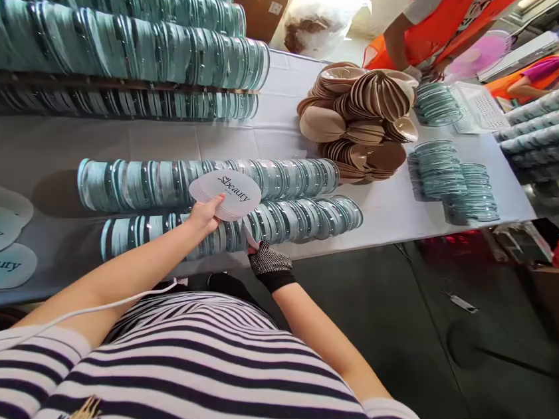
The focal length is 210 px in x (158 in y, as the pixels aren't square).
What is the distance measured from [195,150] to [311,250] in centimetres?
57.8

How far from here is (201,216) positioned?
1.341 ft

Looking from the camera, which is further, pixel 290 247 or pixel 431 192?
pixel 431 192

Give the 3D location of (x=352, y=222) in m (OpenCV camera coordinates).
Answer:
(0.216, 0.052, 0.663)

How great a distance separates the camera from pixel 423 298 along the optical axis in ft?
6.889

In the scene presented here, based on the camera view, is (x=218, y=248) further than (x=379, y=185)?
No

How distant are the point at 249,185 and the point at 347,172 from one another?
16.25 inches

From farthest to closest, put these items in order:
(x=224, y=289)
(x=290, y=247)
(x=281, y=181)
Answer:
(x=224, y=289) > (x=290, y=247) > (x=281, y=181)

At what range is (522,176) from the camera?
1.638m

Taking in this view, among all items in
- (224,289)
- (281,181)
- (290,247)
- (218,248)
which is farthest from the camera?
(224,289)

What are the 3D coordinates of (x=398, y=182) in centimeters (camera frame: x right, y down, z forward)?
(51.8, -16.3, 97.5)

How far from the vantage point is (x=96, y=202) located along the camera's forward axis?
420mm

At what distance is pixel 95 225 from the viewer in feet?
1.583

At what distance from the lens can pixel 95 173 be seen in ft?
1.330

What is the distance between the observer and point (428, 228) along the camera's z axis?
37.40 inches

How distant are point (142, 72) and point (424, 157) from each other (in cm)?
117.4

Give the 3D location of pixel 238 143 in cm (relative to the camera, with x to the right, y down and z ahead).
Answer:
(-14.7, -31.2, 71.8)

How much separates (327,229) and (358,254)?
132.8cm

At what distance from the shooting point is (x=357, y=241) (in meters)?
0.769

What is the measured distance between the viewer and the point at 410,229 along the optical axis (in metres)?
0.897

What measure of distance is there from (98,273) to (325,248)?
609mm

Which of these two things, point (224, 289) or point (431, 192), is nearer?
point (431, 192)

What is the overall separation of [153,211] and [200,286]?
34.16 inches
